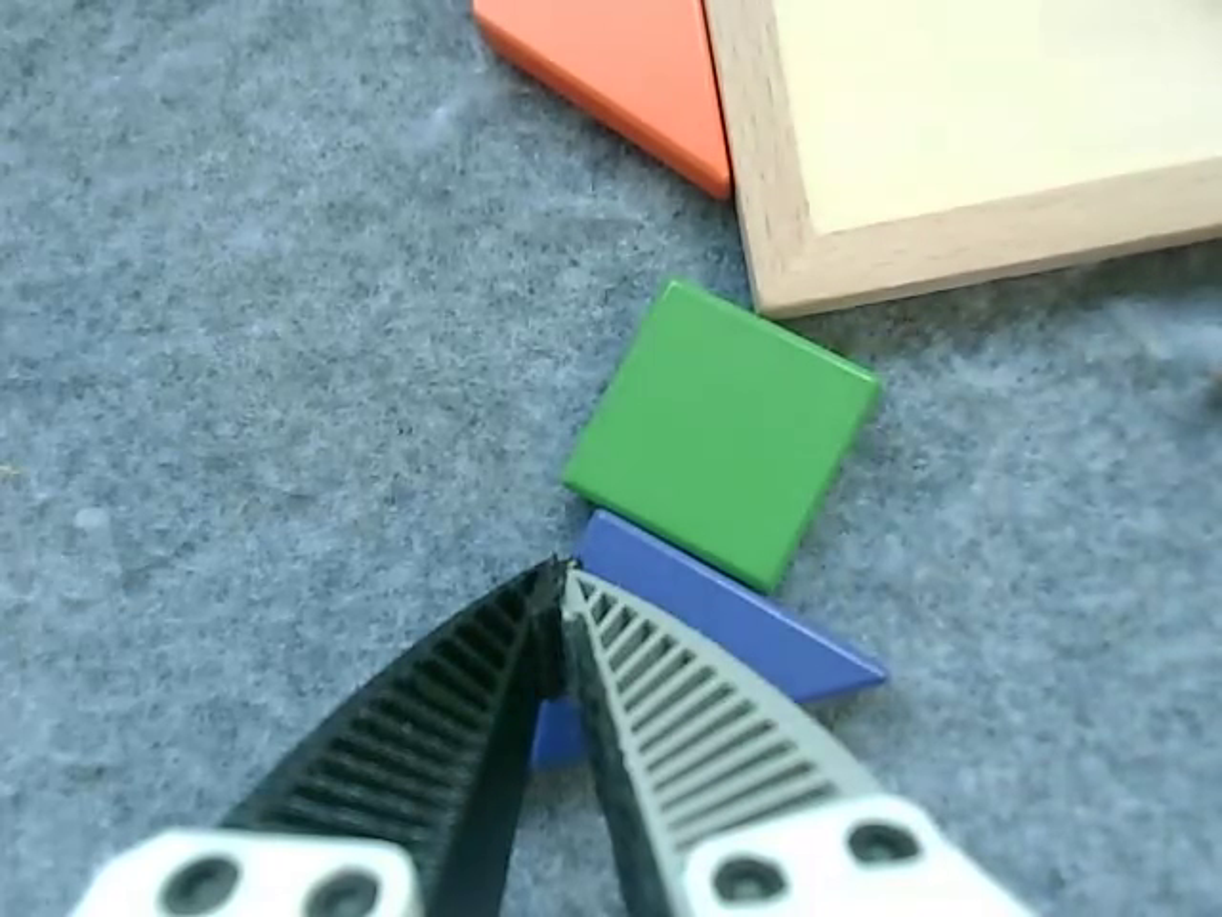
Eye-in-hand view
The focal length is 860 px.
For this image, determine the depth of the dark blue triangle at [808, 663].
A: 251 mm B: 121 mm
B
Do you know how wide the green square is?
A: 35 mm B: 9 mm C: 17 mm
A
Checking: how far is the green square at [718, 434] from the dark blue triangle at [808, 663]?
A: 21 mm B: 8 mm C: 13 mm D: 35 mm
D
What's the camera's distance to the orange wooden triangle at [625, 58]?
A: 268 mm B: 131 mm C: 188 mm D: 92 mm
B
